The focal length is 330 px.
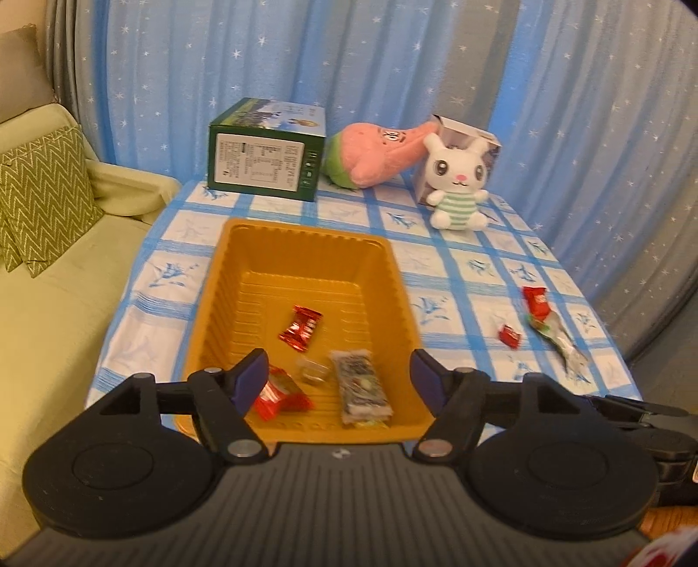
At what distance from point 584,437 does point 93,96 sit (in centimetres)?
145.1

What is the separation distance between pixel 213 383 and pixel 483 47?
85.3cm

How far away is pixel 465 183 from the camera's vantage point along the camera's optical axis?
56.1cm

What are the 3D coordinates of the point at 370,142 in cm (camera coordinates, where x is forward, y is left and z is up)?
(60.9, -5.9, 26.6)

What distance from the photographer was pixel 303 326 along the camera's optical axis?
0.359 m

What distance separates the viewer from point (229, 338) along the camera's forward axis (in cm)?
33.2

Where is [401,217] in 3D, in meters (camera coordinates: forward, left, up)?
(0.622, -0.119, 0.114)

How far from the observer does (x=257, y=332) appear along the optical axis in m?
0.359

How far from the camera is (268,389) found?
0.864 feet

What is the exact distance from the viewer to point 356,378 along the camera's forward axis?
308 mm

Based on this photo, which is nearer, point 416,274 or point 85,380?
point 416,274

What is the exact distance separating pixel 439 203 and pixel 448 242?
0.078 m

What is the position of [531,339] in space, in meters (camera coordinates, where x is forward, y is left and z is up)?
(0.439, -0.298, -0.098)

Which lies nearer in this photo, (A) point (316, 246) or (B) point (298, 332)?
(B) point (298, 332)

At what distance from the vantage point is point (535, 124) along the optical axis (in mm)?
724

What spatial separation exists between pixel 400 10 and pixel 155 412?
0.934 metres

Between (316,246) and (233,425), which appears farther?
(316,246)

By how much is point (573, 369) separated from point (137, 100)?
141.3 cm

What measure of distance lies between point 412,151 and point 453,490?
0.654 metres

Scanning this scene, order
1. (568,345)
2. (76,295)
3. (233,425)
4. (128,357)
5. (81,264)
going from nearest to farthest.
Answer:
(233,425), (128,357), (568,345), (76,295), (81,264)

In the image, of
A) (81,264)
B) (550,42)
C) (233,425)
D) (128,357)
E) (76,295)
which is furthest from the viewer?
(81,264)

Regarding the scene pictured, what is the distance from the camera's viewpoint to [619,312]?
100.5cm

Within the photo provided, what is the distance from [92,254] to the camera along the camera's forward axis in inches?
31.81
